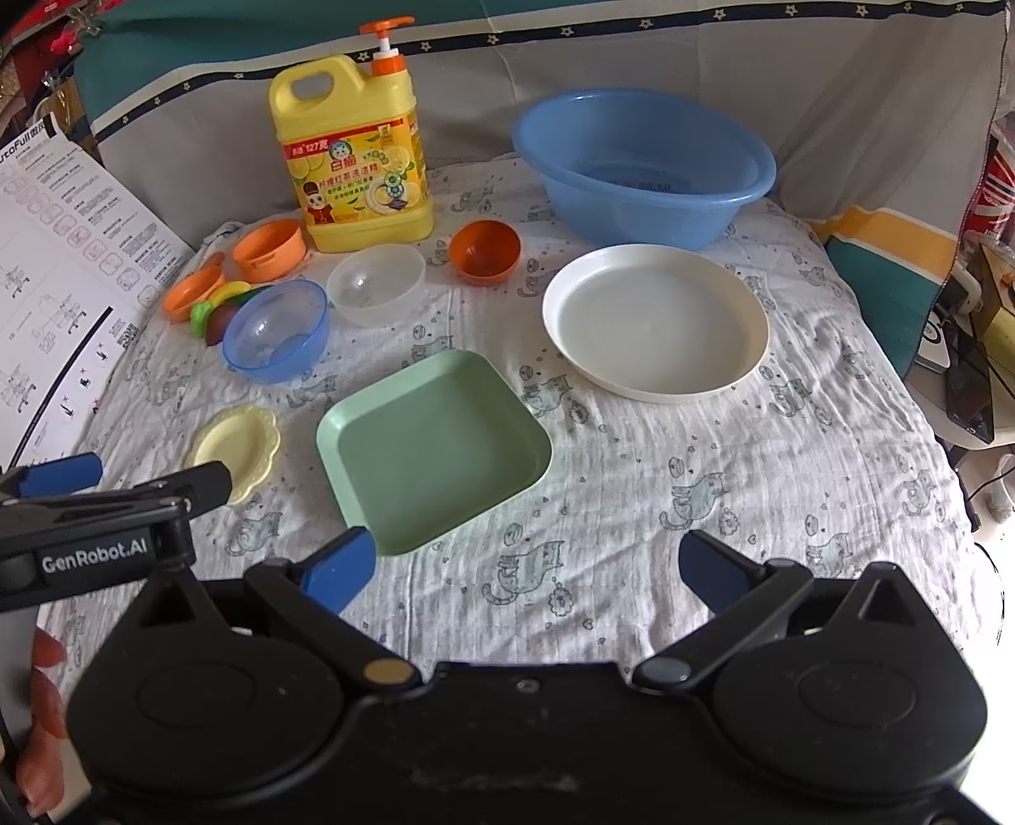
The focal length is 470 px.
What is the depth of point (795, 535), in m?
0.256
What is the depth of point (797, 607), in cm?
7.2
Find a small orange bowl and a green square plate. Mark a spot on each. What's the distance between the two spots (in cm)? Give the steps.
Small orange bowl: pixel (485, 251), depth ≈ 43.0 cm
Green square plate: pixel (434, 448), depth ≈ 32.2 cm
Difference in the image plane ≈ 18.2 cm
Depth difference = 43.0 − 32.2 = 10.8 cm
Straight-line distance = √(difference in the image plane² + depth difference²) = √(18.2² + 10.8²) = 21.2 cm
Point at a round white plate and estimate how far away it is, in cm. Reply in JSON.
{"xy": [657, 323], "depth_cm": 37.9}
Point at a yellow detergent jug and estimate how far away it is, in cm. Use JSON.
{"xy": [351, 151], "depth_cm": 39.2}
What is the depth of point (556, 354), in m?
0.370
